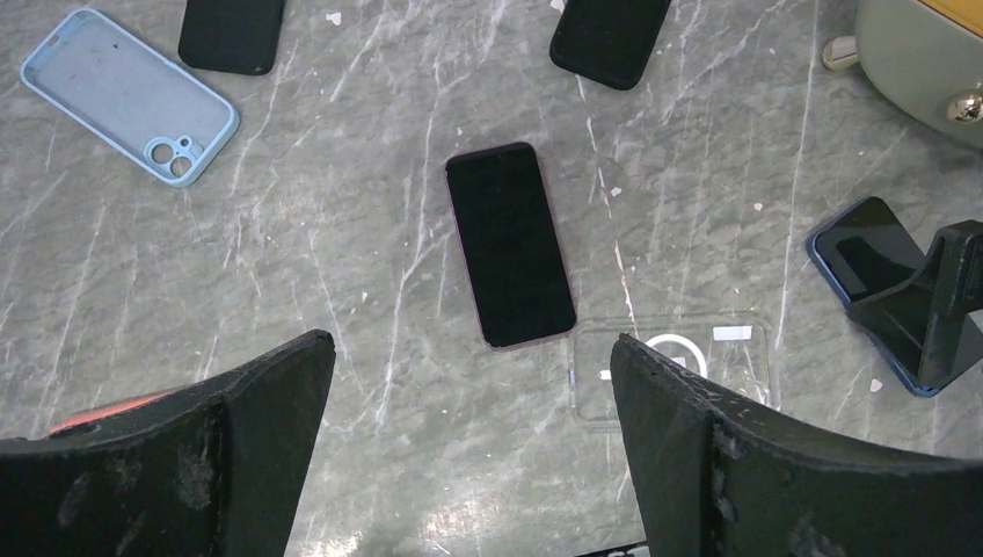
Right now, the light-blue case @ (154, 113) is 0.369 metres from the gripper tips.
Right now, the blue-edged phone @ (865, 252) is 0.371 metres from the gripper tips.
